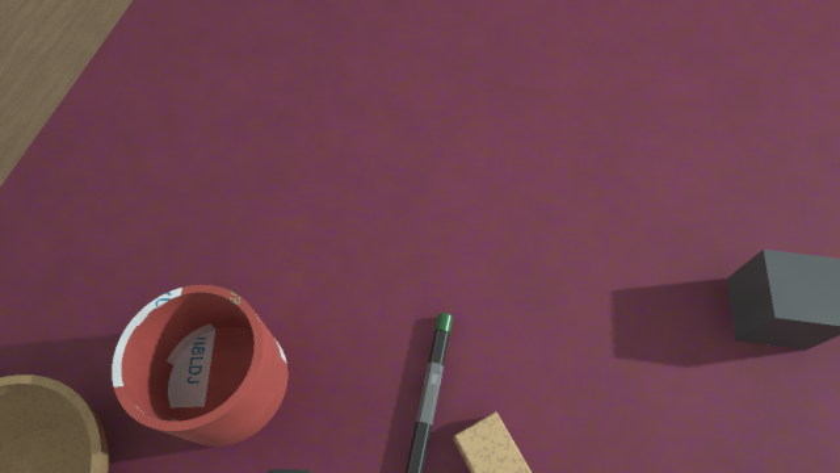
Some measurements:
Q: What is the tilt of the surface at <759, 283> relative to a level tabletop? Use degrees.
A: About 90°.
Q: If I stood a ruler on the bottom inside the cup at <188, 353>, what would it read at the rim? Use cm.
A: About 6 centimetres.
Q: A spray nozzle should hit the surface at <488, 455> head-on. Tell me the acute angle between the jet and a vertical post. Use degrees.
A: About 0°.
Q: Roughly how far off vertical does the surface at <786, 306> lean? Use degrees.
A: About 90°.
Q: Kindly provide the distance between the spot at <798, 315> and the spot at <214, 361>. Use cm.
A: About 35 centimetres.
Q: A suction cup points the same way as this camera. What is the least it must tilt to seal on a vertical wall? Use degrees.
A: About 62°.
